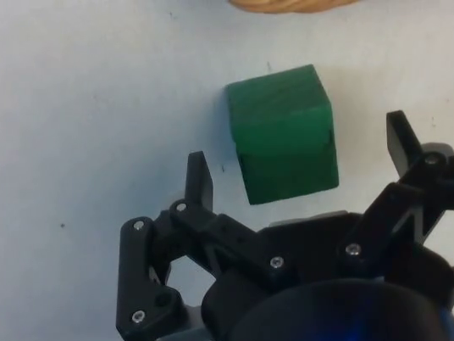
- How wide must the gripper open to fit around the green block located at (282, 123) in meters?
= 0.047
- From end to end, how long is the green block located at (282, 123) in meters?
= 0.067
- Give me the depth of the green block located at (282, 123). Use meters.
= 0.244
